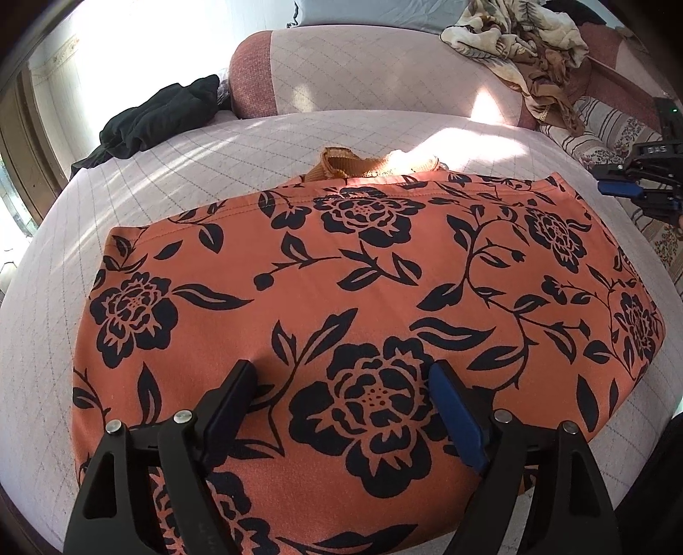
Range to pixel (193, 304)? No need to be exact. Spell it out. five inches
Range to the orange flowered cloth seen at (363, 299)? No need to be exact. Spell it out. five inches
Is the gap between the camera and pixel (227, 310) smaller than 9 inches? yep
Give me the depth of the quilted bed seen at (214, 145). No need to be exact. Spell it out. thirteen inches
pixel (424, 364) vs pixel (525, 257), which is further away pixel (525, 257)
